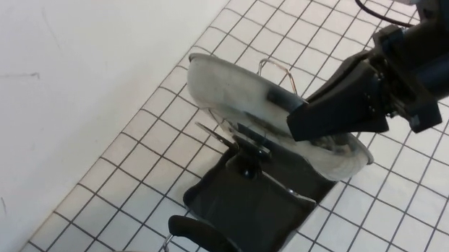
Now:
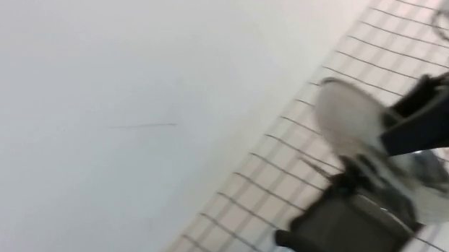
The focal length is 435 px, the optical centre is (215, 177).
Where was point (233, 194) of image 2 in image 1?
[119, 159]
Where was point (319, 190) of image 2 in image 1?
[218, 153]
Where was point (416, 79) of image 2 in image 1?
[321, 31]
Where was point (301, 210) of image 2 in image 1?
[197, 177]
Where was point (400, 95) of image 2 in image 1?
[305, 48]
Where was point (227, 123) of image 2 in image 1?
[108, 72]
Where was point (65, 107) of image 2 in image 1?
out of view
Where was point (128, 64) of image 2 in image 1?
out of view
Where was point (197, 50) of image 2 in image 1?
out of view
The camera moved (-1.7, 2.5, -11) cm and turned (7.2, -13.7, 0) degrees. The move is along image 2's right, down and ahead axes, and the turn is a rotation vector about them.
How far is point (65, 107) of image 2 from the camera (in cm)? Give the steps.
In image 1: out of view, so can't triangulate
Estimated depth ~ 45.4 cm
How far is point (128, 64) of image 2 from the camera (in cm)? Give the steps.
In image 1: out of view, so can't triangulate
Estimated depth ~ 49.2 cm
